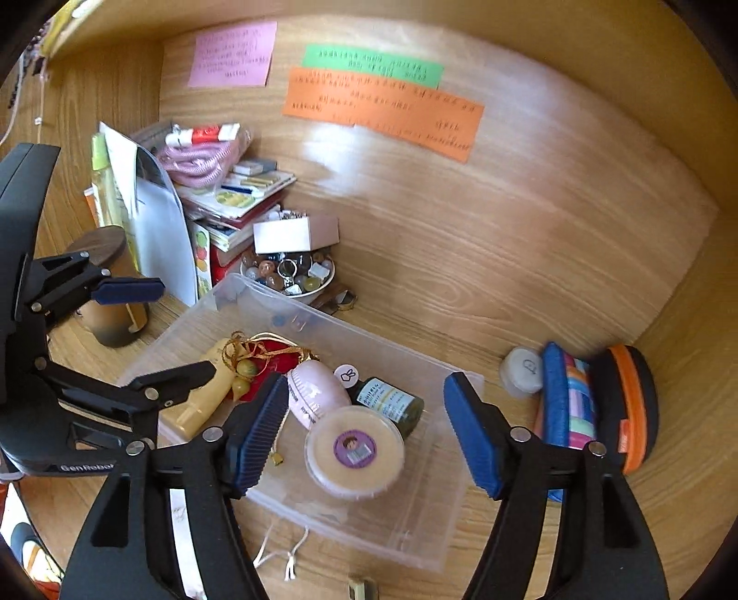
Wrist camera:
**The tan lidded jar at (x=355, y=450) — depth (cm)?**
17.6

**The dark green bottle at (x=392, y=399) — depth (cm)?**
22.6

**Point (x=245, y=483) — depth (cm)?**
6.3

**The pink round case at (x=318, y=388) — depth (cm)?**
20.5

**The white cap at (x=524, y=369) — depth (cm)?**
31.3

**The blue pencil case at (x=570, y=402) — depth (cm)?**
23.6

